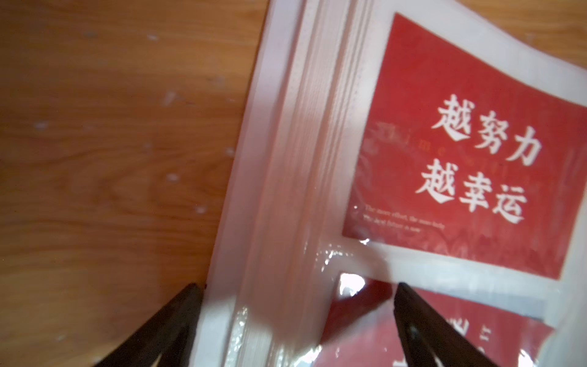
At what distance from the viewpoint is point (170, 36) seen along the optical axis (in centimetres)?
7.8

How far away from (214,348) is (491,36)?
0.192m

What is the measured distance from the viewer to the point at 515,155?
110mm

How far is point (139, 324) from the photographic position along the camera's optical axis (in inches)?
3.26

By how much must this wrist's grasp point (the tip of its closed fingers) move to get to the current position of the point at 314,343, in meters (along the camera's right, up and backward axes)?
(0.010, -0.025, -0.006)

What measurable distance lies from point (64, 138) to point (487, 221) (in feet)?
0.632

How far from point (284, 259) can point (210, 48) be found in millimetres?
89

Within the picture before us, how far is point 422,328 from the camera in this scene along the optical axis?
0.246ft

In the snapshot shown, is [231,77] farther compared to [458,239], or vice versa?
[458,239]

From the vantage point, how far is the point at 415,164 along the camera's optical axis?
100 mm

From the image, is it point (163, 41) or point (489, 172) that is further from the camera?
point (489, 172)

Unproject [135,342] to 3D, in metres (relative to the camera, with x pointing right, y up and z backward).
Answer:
(-0.050, -0.047, -0.064)

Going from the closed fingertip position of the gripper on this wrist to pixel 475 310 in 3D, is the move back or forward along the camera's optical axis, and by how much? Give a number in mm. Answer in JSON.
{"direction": "forward", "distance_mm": 20}

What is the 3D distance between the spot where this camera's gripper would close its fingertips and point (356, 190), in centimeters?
5.5

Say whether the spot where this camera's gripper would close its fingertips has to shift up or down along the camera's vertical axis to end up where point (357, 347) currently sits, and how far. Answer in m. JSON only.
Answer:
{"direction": "down", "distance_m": 0.031}

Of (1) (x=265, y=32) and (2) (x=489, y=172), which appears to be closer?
(1) (x=265, y=32)

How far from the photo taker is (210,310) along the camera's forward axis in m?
0.090

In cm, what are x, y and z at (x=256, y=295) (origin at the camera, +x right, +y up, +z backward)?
(-1.7, -5.0, -9.4)

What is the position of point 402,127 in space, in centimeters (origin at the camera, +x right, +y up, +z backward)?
(5.1, 2.3, -9.7)

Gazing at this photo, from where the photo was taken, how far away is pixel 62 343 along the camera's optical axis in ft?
0.255

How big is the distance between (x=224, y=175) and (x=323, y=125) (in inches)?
1.87

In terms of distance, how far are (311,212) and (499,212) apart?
105 millimetres

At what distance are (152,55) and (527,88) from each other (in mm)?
179

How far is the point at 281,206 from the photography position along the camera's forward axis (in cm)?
9.2

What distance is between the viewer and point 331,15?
0.287 ft
